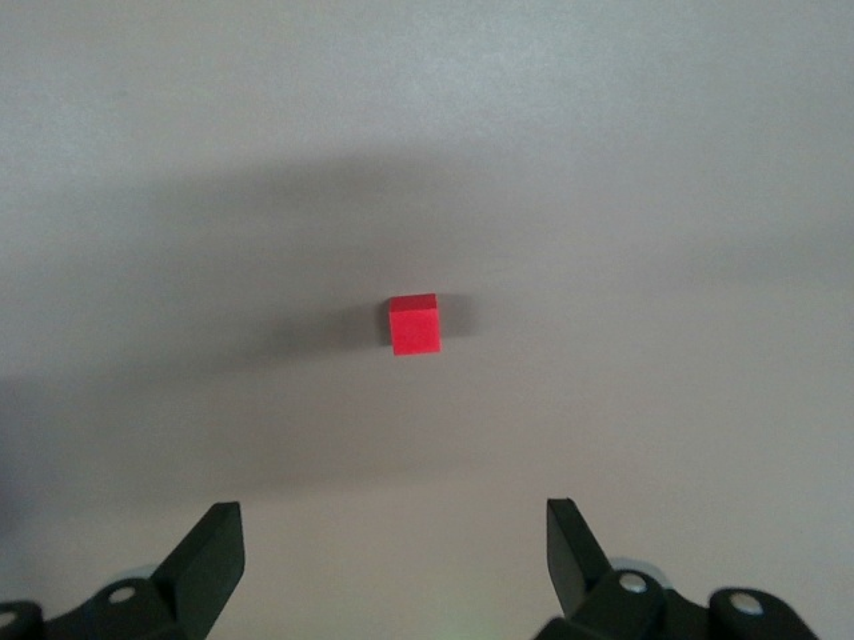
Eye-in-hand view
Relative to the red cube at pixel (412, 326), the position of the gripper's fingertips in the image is lower.
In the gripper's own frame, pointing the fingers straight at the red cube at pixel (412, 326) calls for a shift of 0.1cm to the right and 3.2cm up.
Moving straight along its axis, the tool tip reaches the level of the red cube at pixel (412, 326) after 21.5cm.
